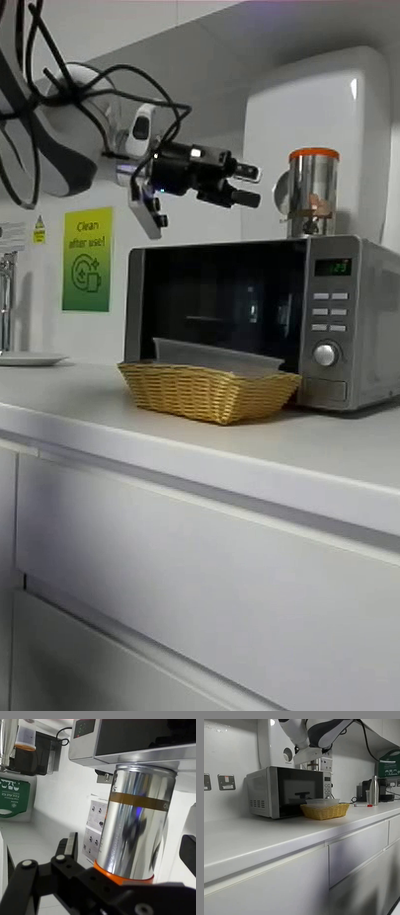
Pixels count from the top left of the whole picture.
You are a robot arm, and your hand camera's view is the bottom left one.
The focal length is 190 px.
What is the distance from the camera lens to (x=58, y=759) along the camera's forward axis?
3.962 ft

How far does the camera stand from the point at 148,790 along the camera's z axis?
0.20 meters

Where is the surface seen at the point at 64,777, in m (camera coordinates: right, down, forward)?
(-0.208, -0.240, 1.125)

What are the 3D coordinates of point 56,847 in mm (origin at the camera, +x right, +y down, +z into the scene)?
(-258, 186, 1136)

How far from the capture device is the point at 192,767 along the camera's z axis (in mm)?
179

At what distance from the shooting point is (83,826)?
870 mm

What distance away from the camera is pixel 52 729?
1.01 m

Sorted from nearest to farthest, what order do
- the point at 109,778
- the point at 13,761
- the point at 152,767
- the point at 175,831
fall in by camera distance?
the point at 152,767 < the point at 175,831 < the point at 109,778 < the point at 13,761

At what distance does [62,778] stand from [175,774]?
1.00 meters

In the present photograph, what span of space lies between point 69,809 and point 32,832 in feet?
1.73

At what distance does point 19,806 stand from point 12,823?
160 millimetres

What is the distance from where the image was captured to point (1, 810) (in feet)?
4.91

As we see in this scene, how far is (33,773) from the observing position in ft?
3.69

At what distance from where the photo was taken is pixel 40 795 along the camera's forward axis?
150.1cm

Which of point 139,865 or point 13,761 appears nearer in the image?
point 139,865

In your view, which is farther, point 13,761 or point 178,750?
point 13,761

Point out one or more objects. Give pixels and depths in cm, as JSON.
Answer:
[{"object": "flask", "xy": [6, 739], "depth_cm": 68.2}, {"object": "black machine", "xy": [28, 754], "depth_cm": 107.6}]

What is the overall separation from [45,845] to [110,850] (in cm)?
101.6
